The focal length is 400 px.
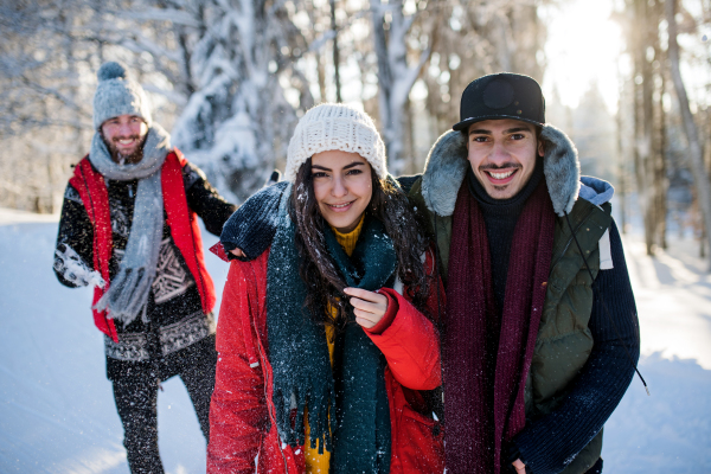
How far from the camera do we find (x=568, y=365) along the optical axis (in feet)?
5.13

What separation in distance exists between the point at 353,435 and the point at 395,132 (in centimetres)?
810

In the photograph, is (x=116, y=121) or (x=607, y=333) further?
(x=116, y=121)

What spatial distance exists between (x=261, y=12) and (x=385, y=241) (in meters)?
8.28

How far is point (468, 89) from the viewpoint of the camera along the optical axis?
1740mm

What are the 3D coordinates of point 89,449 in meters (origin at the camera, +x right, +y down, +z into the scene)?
(-1.97, 1.58, 2.93)

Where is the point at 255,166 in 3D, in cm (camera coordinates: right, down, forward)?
(-193, -136, 761)

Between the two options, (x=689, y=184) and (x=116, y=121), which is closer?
(x=116, y=121)

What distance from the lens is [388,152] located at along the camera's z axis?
9312mm

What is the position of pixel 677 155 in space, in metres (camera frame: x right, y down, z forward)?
(16.15, -4.07, 19.84)

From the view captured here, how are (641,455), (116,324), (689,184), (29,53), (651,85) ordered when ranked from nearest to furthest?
(116,324) < (641,455) < (29,53) < (651,85) < (689,184)

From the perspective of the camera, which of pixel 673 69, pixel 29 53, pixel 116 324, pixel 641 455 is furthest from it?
pixel 29 53

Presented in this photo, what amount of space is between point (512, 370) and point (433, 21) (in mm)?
9917

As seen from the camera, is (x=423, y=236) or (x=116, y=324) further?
(x=116, y=324)

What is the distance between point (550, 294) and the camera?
157 centimetres

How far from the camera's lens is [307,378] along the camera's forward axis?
1.49 meters

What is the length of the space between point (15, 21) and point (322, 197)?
9557 millimetres

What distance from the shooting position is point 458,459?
1.67 metres

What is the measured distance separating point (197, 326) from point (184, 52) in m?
8.49

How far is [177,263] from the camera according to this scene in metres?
2.28

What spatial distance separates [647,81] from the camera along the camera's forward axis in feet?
36.9

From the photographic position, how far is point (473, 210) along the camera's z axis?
1832 mm

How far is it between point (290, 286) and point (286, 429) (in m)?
0.53
